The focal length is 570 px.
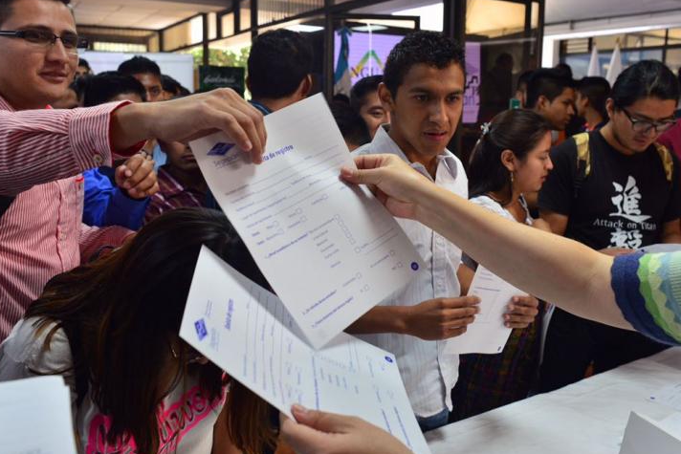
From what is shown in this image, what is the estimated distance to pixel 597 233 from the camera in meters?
2.05

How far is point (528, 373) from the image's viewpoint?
207cm

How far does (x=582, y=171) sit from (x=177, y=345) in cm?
166

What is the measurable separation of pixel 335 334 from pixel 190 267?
0.26 metres

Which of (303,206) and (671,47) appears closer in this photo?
(303,206)

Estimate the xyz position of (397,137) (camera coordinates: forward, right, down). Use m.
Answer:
(1.54, 0.15, -0.24)

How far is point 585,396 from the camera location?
146 cm

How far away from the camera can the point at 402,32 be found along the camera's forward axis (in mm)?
5555

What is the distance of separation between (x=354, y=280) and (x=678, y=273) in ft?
1.39

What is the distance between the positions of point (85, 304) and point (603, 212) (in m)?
1.75

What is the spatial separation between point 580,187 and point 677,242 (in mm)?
396

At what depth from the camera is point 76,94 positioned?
3.02 metres

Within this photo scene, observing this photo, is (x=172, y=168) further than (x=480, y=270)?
Yes

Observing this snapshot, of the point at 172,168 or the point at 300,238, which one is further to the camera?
the point at 172,168

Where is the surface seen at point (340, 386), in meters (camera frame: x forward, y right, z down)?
(0.66, 0.00, 0.18)

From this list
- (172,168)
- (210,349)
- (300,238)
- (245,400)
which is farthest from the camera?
(172,168)

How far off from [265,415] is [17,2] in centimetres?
102

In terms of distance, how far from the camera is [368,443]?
0.57m

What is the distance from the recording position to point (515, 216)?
1.99 m

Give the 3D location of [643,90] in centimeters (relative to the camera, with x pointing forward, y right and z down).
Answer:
(204, 108, -49)

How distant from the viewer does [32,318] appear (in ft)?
3.13

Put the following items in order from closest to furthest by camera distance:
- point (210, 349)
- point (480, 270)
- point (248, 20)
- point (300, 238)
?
point (210, 349) < point (300, 238) < point (480, 270) < point (248, 20)

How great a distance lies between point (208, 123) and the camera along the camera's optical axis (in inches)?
27.4
